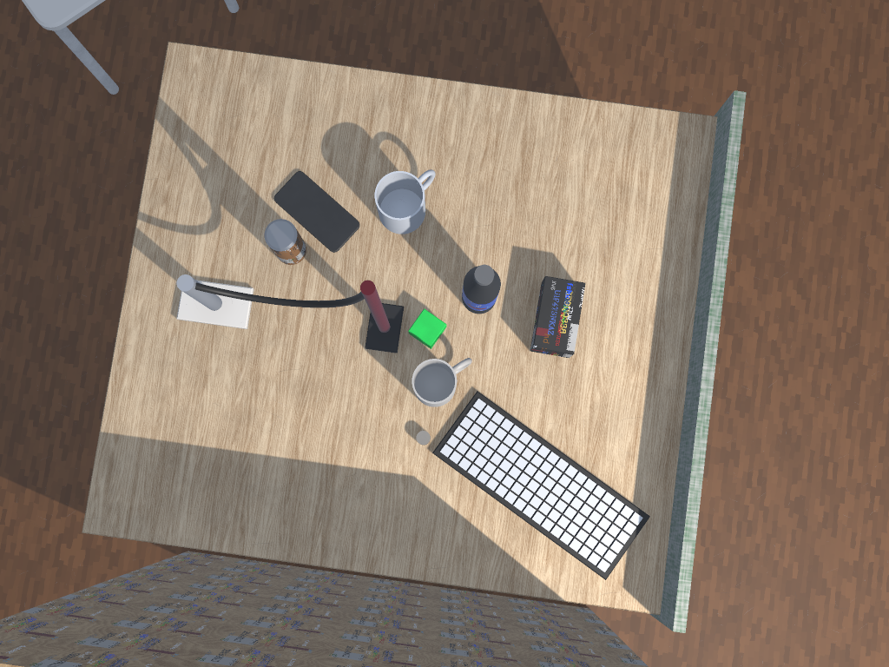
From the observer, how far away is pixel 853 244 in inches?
111.24

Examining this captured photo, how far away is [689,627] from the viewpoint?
2714 millimetres

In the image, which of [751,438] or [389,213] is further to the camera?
[751,438]

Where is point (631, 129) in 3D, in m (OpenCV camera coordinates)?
(0.329, -0.358, 1.927)

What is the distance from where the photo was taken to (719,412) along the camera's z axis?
2.775 metres

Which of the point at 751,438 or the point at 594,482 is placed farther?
the point at 751,438

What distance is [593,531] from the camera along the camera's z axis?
6.016ft

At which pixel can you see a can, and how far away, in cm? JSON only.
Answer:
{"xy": [285, 241], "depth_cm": 176.5}

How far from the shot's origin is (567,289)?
182.0cm

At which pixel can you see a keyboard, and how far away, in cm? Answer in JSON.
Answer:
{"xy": [541, 485], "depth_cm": 184.2}

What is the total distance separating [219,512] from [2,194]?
1408mm

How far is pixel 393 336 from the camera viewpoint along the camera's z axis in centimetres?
186.8

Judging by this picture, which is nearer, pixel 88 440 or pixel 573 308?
pixel 573 308

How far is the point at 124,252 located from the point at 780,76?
1764mm

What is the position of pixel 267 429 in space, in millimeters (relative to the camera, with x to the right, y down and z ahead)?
(-300, 163, 1865)

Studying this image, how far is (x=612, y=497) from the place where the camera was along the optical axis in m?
1.837

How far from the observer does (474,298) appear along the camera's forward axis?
1.744m

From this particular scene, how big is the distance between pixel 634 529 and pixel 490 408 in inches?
12.28

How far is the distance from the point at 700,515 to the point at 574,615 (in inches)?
17.47
